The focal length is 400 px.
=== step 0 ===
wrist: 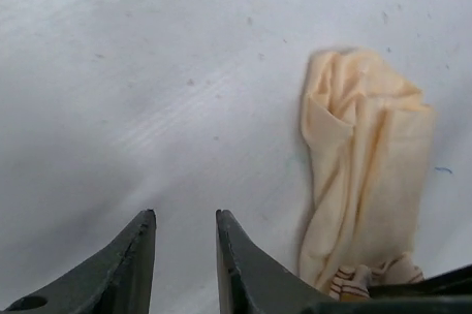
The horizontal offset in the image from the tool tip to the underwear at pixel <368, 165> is 112 millimeters to the right.
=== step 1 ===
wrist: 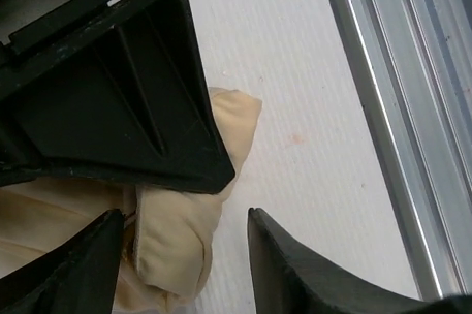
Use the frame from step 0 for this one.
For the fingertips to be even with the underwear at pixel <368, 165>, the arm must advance 84 millimeters.
